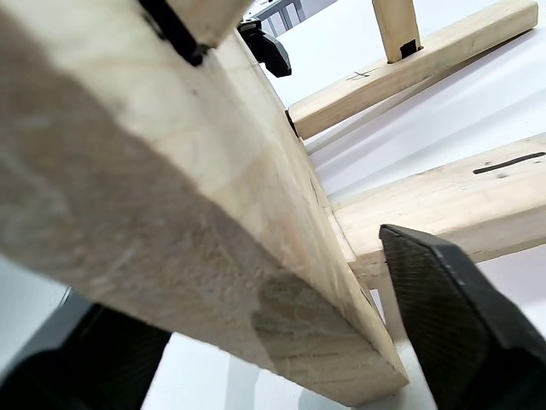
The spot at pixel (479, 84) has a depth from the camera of 19.1 cm.
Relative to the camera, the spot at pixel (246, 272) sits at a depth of 4.7 cm.
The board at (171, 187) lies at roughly 3.7 cm from the camera.
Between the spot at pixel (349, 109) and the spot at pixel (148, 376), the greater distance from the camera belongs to the spot at pixel (349, 109).
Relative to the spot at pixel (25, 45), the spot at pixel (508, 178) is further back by 7.4 cm.
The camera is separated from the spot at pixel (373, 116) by 23.2 cm.
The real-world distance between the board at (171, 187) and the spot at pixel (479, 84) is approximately 24.2 cm.
